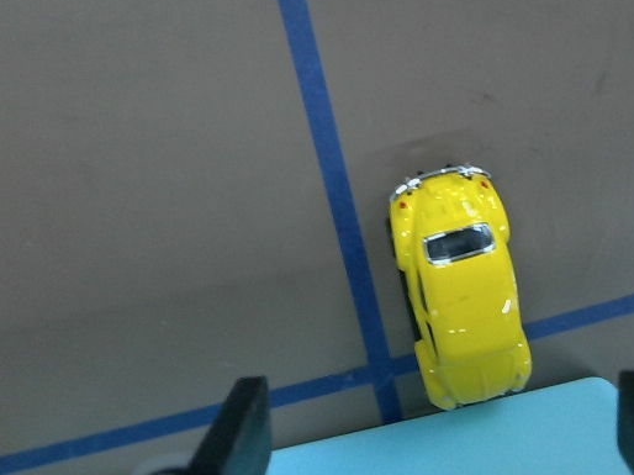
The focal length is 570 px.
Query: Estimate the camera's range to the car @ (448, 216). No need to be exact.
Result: About 9 inches
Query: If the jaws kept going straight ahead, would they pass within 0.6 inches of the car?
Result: No
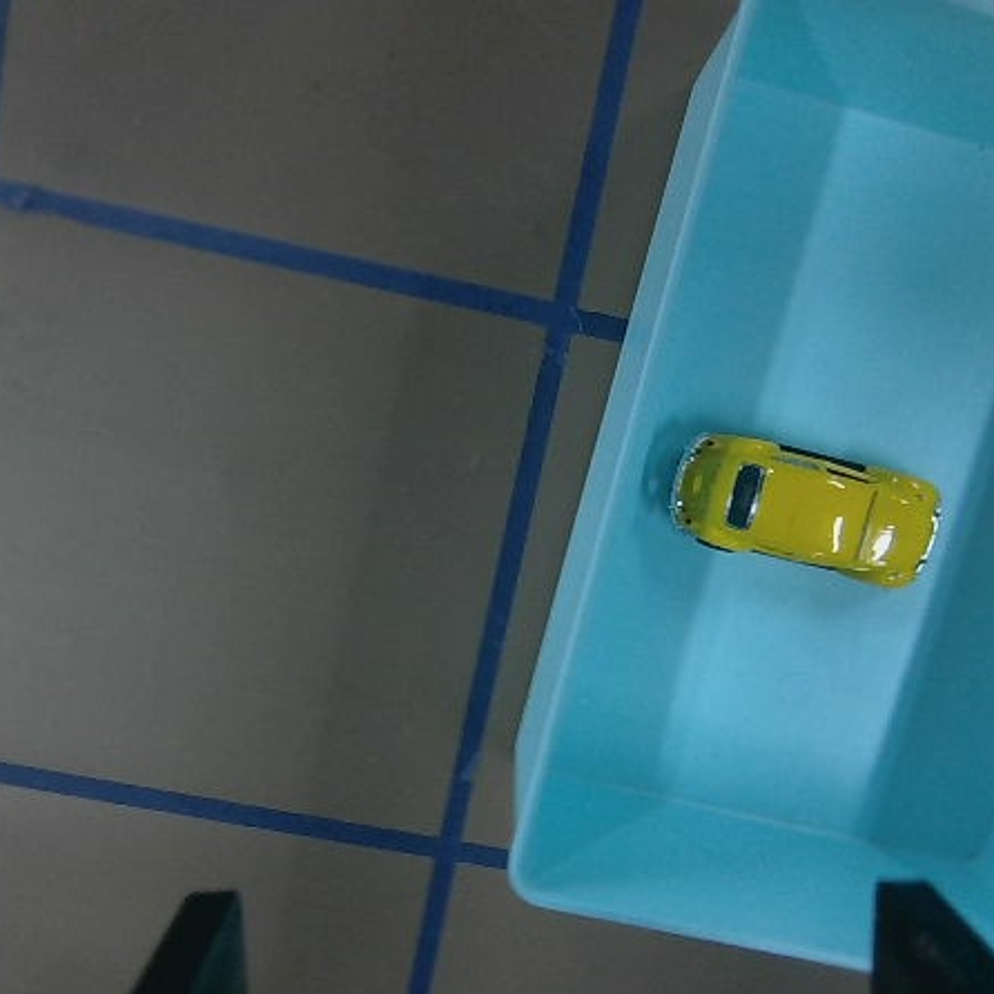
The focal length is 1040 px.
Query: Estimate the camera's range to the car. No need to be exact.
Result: About 16 inches
